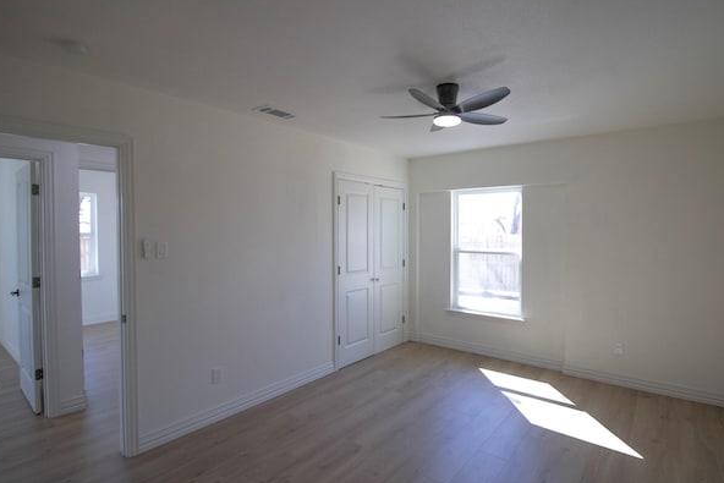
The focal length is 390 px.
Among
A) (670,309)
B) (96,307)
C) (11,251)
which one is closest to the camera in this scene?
(670,309)

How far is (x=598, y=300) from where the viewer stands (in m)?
4.04

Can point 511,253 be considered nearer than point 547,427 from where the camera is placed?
No

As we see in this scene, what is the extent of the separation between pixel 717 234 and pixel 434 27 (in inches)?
132

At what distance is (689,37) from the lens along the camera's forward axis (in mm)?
2021

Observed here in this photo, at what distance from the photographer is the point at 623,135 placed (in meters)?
3.86

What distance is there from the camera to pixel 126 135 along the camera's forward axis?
110 inches

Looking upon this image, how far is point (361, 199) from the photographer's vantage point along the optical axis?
15.6 ft

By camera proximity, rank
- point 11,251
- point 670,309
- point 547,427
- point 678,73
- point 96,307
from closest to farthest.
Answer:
point 678,73
point 547,427
point 670,309
point 11,251
point 96,307

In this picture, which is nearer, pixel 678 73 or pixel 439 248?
pixel 678 73

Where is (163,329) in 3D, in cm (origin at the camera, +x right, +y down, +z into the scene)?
(-149, 66, 298)

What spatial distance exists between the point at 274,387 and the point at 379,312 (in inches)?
69.7

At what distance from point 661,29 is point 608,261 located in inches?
103

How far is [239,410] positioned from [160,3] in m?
3.04

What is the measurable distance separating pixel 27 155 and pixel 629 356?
5728 millimetres

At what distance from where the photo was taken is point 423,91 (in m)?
2.83

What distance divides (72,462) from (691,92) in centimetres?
508

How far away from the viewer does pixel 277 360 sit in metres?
3.80

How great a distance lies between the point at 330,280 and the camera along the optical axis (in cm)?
440

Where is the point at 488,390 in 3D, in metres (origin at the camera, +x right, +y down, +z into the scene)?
(1.26, 1.48, 3.81)

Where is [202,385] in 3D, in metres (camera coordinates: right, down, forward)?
(-1.30, 1.18, 3.21)

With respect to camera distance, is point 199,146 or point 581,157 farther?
point 581,157

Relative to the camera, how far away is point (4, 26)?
1996 millimetres
